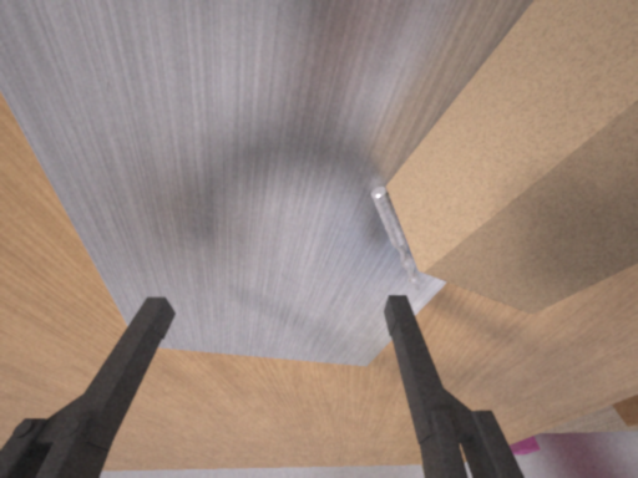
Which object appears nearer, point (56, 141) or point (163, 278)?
point (56, 141)

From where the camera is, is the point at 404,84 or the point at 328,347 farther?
the point at 328,347

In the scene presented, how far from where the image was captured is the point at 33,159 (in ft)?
0.33

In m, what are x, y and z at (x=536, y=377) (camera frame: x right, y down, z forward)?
(0.237, 0.152, 0.276)

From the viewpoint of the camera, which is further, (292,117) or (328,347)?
(328,347)

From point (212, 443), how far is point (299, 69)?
68.9cm

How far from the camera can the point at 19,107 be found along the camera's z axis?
0.09m

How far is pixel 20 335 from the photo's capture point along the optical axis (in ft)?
0.66

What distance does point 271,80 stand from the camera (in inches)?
3.26

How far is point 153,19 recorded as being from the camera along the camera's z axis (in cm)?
7.2

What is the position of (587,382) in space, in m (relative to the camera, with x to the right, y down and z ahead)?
(0.307, 0.164, 0.288)

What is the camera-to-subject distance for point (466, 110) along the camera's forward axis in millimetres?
79

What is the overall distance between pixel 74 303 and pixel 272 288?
0.448 feet

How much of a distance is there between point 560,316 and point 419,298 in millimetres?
116

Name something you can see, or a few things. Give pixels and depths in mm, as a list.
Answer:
- box (533, 162): 54 mm

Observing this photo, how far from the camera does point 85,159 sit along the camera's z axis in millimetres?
101

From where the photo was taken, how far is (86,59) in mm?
78
